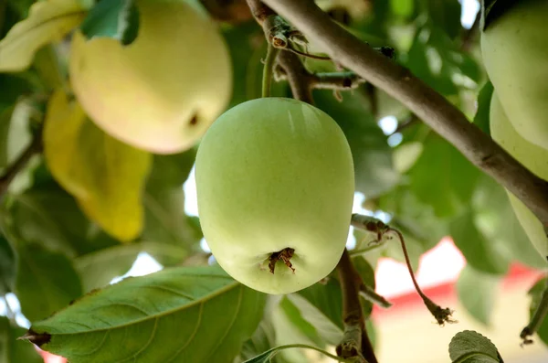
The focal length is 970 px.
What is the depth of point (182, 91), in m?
0.532
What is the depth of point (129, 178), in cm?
61.8
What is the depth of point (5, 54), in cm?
52.3
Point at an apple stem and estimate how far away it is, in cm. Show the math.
Pixel: (386, 229)
Opposite edges: (356, 213), (448, 322)
Span in the image = √((448 - 356)² + (322 - 213)²) = 143 px
True span ≈ 6.2 cm
Depth = focal length × true span / span in the image = 970 × 6.2 / 143 = 42.1 cm
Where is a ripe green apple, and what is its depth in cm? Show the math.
Pixel: (276, 194)
Opposite edges: (268, 99), (281, 293)
Span in the image = √((281 - 268)² + (293 - 99)²) = 194 px
True span ≈ 7.0 cm
Depth = focal length × true span / span in the image = 970 × 7.0 / 194 = 35.0 cm
